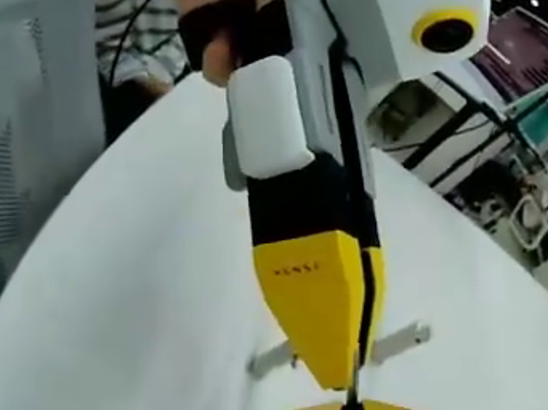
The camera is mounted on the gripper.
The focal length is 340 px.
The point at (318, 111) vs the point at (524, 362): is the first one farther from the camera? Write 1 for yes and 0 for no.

0

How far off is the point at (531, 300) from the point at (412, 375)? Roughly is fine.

0.50 meters

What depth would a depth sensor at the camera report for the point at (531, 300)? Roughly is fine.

0.56 meters

